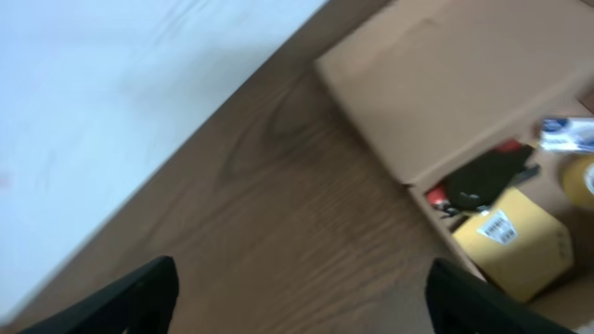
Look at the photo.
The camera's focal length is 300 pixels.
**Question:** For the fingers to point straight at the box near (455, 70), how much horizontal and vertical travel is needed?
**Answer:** Adjust 13.7 centimetres right and 3.3 centimetres up.

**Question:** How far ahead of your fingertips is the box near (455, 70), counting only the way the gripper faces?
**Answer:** 20.3 centimetres in the pointing direction.

